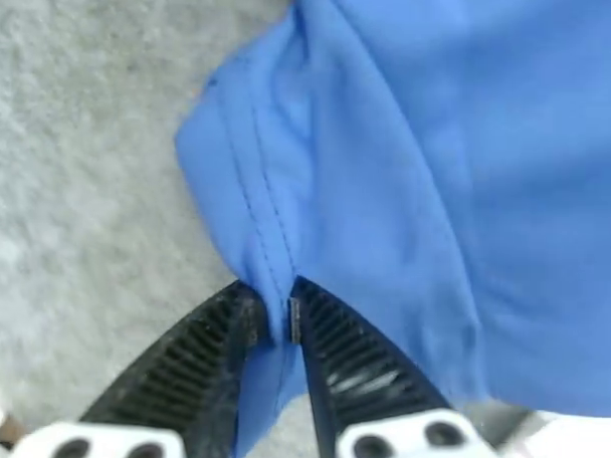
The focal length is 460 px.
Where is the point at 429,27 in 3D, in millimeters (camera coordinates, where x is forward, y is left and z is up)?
(106, -29, 47)

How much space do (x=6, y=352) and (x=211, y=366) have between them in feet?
0.299

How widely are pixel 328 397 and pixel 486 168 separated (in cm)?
7.4

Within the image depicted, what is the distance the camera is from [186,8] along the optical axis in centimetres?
10.7

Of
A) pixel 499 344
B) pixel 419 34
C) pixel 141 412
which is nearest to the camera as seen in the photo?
pixel 141 412

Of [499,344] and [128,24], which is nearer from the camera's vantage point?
[128,24]

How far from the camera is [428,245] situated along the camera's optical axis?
129 mm

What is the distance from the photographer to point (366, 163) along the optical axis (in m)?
0.120

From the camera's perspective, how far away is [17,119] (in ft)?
0.379

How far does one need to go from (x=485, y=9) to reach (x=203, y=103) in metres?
0.070

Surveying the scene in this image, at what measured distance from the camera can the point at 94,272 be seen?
5.38 inches

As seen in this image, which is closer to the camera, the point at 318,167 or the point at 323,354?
the point at 323,354

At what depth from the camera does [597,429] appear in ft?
0.544

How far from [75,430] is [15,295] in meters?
0.080

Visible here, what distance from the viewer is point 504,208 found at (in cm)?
12.7

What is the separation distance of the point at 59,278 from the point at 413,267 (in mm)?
105

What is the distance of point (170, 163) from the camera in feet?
0.406

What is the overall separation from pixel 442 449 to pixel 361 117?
0.249 ft

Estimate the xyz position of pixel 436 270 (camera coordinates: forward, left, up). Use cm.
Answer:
(13.2, -3.8, -1.2)

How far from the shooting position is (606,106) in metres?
0.115

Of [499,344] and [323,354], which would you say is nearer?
[323,354]

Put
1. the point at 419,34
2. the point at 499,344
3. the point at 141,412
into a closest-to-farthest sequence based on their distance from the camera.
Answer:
the point at 141,412
the point at 419,34
the point at 499,344

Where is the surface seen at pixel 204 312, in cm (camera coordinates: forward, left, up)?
(11.1, 2.5, -2.0)
